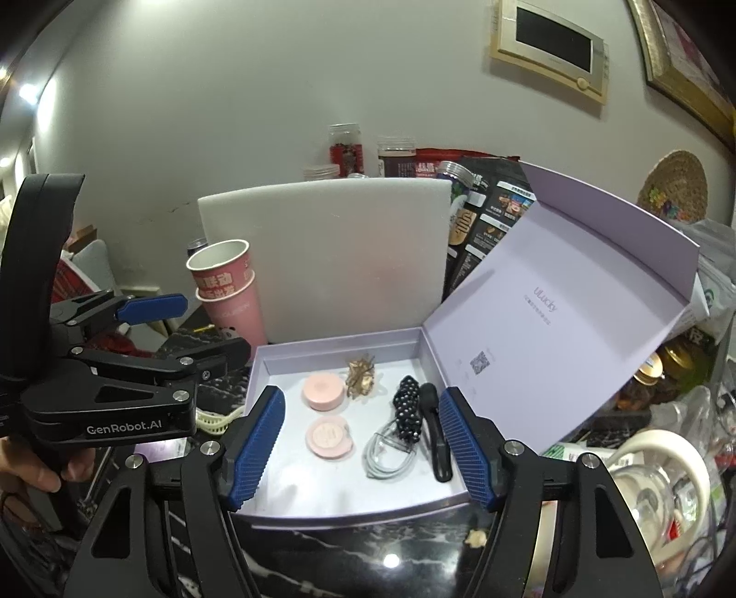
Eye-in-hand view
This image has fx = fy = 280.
In the real scene, the cream hair clip near <212, 421> and the surface at <434, 300> are separated by 12.7 in, point to point.
The nearer to the camera, of the cream hair clip near <212, 421> and the surface at <223, 229>, is the cream hair clip near <212, 421>.
The depth of the surface at <594, 349> is 6.4 in.
As for the surface at <434, 300> and the surface at <580, 346>, the farther away is the surface at <434, 300>.
The camera is separated from the surface at <503, 227> by 12.7 in.
The distance between the camera and the surface at <347, 136> comes out to 16.5 in.
